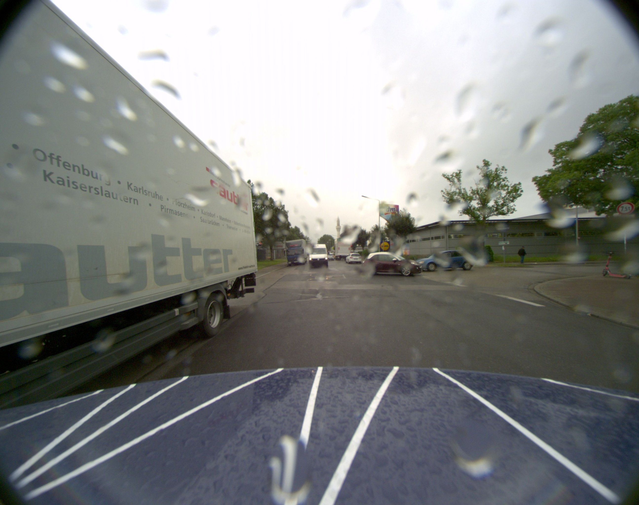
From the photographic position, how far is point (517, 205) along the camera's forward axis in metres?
21.2

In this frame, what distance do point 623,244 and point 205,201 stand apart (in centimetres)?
4730

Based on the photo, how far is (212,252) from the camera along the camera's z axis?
4417 mm

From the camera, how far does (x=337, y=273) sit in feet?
56.5

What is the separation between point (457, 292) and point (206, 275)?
8959 mm

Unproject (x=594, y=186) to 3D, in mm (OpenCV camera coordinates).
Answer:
(13458, -3383, 11048)

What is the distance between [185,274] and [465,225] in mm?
32350

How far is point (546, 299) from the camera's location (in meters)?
7.41

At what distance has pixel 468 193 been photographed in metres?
22.3

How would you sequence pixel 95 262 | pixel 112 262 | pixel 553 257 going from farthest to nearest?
pixel 553 257 → pixel 112 262 → pixel 95 262

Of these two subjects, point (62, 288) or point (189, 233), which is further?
point (189, 233)

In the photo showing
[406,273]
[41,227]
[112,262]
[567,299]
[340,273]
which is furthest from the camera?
[340,273]

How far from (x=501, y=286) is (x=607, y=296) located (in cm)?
294

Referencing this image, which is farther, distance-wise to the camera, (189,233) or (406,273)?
(406,273)

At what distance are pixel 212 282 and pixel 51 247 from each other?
2.54 meters

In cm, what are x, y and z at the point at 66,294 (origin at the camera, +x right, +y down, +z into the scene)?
(-212, 33, 188)

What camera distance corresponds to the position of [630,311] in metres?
5.77

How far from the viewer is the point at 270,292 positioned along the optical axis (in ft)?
33.0

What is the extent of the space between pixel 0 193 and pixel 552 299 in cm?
1161

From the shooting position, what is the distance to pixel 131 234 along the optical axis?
2.56 m

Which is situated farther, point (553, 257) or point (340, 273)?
point (553, 257)

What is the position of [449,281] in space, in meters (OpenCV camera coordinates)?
(6.60, 1.35, 11.48)

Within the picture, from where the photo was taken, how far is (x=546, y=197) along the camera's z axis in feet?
40.6
